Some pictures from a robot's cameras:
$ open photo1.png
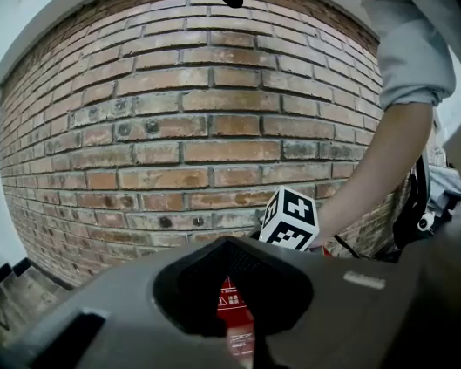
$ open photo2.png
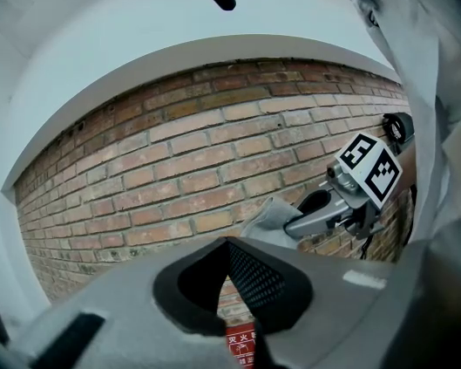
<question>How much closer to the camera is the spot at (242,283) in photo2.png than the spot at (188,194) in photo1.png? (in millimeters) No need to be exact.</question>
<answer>220mm.</answer>
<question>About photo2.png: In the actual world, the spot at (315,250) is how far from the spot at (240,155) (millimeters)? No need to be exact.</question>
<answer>413mm.</answer>
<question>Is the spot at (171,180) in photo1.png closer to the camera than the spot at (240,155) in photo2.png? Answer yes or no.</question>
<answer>Yes.</answer>
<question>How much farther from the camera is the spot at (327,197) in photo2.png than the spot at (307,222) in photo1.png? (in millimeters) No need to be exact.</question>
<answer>28mm.</answer>
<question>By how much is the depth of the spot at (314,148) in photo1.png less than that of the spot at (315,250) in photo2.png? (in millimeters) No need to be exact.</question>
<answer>70mm.</answer>
